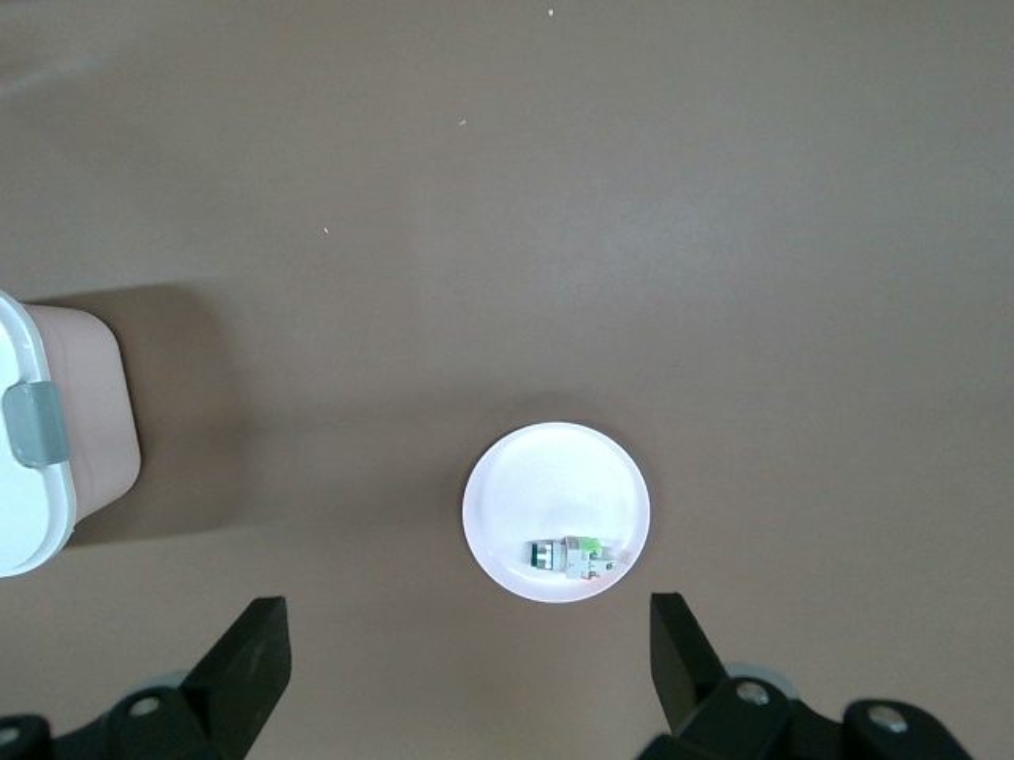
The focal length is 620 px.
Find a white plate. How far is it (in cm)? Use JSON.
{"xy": [555, 478], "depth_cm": 61.0}
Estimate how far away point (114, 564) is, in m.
0.642
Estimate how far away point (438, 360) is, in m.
0.606
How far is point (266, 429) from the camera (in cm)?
61.9
